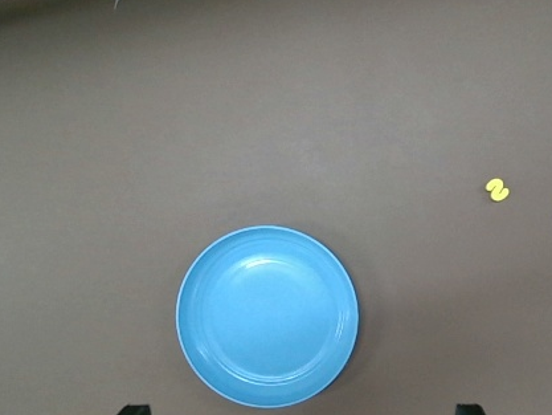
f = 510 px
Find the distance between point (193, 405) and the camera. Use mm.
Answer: I'd estimate 592 millimetres.
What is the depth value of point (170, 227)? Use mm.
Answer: That's 600 millimetres.
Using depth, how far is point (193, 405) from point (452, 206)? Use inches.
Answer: They're about 14.5 inches apart.
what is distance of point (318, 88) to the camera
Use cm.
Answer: Estimated at 58.0 centimetres.
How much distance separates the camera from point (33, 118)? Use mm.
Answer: Somewhere near 626 millimetres.
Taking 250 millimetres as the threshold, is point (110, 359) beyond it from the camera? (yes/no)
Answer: yes
